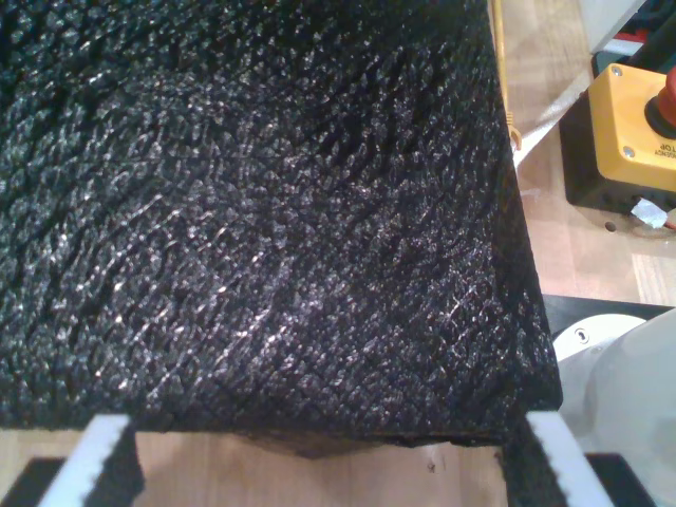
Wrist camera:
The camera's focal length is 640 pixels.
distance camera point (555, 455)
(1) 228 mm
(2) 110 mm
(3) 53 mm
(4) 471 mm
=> 2
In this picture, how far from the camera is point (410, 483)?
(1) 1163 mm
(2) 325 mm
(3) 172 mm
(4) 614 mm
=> 2
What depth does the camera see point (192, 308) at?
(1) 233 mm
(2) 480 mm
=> 1
